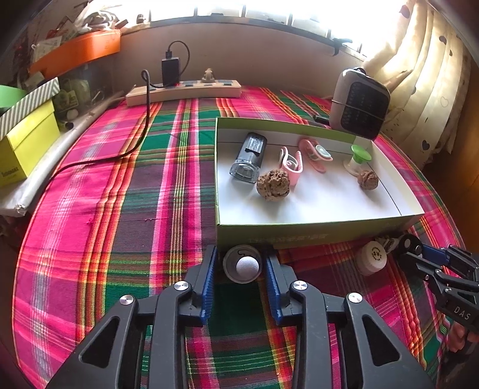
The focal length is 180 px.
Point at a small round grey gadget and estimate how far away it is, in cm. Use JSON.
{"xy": [242, 261], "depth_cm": 10.1}
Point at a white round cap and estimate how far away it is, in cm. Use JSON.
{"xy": [371, 258], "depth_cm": 11.6}
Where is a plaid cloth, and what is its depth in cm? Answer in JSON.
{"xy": [113, 230], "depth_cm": 12.9}
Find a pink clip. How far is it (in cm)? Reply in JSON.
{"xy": [292, 165], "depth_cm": 18.3}
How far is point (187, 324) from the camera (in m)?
0.065
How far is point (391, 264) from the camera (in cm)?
13.2
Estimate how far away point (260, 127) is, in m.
0.206
